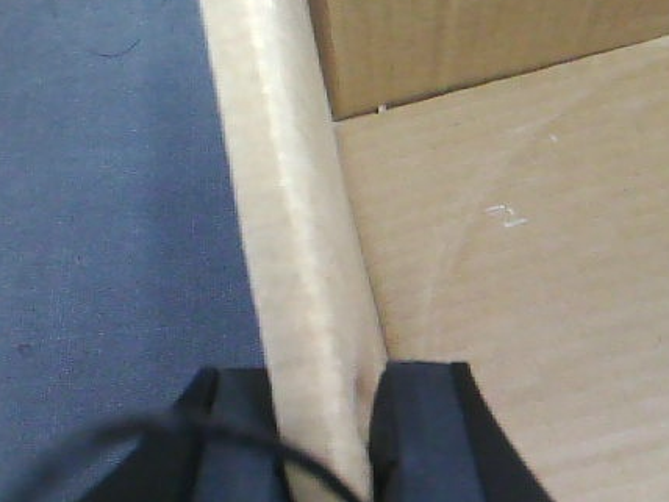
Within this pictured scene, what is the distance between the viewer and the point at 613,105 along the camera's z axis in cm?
32.3

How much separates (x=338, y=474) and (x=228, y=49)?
0.056m

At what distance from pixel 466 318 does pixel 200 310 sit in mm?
248

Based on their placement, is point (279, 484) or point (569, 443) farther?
point (569, 443)

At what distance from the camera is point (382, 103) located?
333mm

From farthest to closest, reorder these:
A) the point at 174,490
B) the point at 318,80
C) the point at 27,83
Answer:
the point at 27,83
the point at 318,80
the point at 174,490

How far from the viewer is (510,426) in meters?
0.278

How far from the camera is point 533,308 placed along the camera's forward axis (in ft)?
0.964

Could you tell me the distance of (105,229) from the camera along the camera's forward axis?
0.546m

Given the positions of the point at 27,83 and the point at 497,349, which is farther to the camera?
the point at 27,83

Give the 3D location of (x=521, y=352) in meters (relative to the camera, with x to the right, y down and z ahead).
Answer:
(0.068, 0.037, 0.288)

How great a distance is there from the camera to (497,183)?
31.3 cm

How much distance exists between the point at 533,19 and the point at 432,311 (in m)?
0.120

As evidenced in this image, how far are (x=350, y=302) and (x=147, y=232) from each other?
0.447 meters

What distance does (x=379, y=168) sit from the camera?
32.3 centimetres

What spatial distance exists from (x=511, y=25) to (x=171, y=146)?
34.2cm

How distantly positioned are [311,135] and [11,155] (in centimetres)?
53.7

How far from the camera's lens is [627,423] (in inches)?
10.92

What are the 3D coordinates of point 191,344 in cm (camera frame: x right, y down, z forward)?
(-9.0, 5.9, 48.8)

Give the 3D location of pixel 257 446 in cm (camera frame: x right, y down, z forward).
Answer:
(-0.9, 2.2, 8.9)

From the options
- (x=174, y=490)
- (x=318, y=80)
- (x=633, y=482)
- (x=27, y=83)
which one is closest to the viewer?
(x=174, y=490)

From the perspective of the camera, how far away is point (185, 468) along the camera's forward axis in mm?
84
